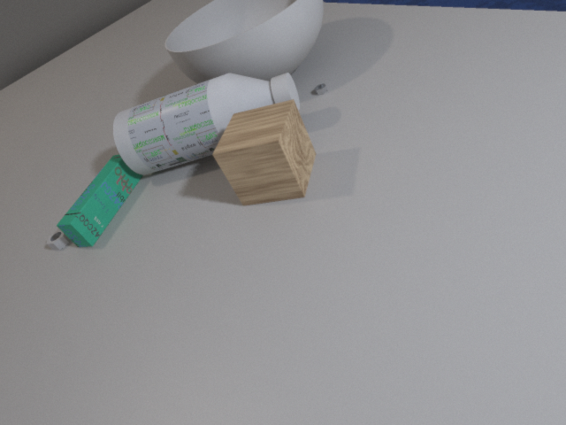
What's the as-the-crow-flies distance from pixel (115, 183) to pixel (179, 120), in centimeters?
8 cm
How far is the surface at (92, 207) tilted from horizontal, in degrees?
90 deg
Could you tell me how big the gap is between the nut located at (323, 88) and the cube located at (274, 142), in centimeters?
9 cm
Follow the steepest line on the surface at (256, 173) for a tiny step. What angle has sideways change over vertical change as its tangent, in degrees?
0 deg
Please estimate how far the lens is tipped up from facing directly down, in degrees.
52 deg
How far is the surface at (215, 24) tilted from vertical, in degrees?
10 deg
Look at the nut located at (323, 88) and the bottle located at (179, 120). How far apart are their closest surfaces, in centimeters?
3 cm
